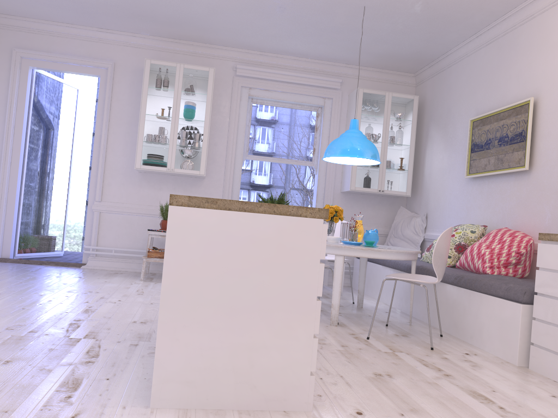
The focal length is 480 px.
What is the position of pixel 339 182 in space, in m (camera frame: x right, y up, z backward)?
(0.80, 0.36, -6.45)

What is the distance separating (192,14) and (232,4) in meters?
0.60

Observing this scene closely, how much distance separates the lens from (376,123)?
20.1 feet

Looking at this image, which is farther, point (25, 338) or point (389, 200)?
point (389, 200)

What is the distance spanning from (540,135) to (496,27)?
4.59 ft

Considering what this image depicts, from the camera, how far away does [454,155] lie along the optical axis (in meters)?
5.46

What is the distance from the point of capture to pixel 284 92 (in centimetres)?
637

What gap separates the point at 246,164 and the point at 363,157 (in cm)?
541

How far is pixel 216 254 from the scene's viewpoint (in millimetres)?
1939

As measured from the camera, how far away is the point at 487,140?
187 inches

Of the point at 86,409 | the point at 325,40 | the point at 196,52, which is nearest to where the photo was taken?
the point at 86,409

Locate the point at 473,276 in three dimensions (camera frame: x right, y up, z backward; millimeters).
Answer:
(1457, -509, -3624)

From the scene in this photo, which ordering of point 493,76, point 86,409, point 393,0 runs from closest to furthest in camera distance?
point 86,409, point 393,0, point 493,76

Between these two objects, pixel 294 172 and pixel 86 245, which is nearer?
pixel 86 245

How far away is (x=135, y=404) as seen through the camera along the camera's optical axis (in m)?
1.92

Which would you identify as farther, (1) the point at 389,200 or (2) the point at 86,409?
(1) the point at 389,200

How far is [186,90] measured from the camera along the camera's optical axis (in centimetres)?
574

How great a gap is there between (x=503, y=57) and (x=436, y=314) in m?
2.61

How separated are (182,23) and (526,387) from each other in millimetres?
4901

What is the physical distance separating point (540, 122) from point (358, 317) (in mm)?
2270

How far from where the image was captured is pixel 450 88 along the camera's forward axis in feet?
18.6

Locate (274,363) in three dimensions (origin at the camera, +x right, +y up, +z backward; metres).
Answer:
(-0.02, -0.63, -1.97)

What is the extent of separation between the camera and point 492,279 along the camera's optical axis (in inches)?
137
